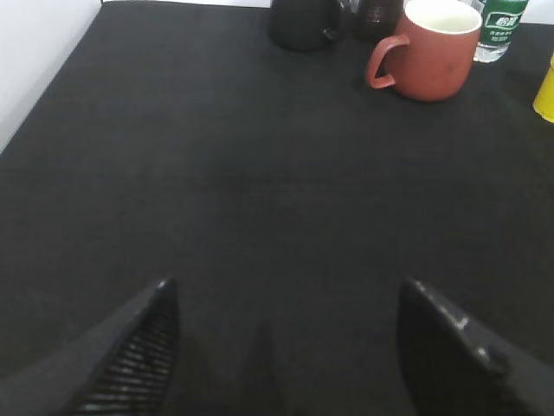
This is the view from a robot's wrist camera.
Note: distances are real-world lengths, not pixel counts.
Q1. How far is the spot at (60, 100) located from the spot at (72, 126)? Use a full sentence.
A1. The distance separating the spot at (60, 100) and the spot at (72, 126) is roughly 2.0 in.

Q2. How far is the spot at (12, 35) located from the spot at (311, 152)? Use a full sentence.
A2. The distance separating the spot at (12, 35) and the spot at (311, 152) is roughly 13.4 in.

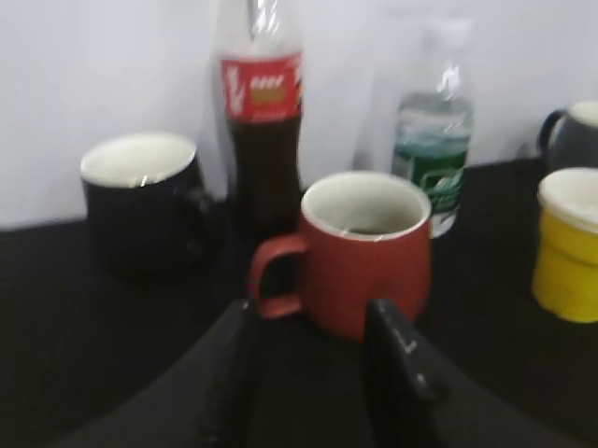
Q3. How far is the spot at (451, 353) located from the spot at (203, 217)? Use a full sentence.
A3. The distance separating the spot at (451, 353) and the spot at (203, 217) is roughly 7.1 in.

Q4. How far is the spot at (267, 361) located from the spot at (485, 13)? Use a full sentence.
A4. The distance separating the spot at (267, 361) and the spot at (485, 13) is roughly 14.8 in.

